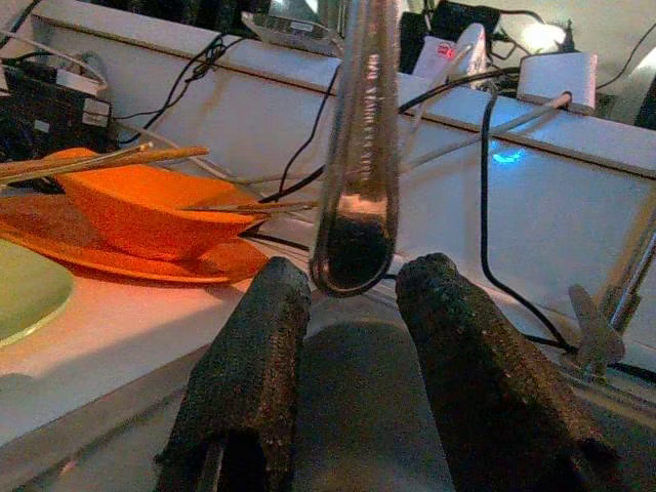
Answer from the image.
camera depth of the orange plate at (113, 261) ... 30.2 cm
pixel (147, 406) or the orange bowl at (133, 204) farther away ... the orange bowl at (133, 204)
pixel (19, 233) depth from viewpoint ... 28.7 cm
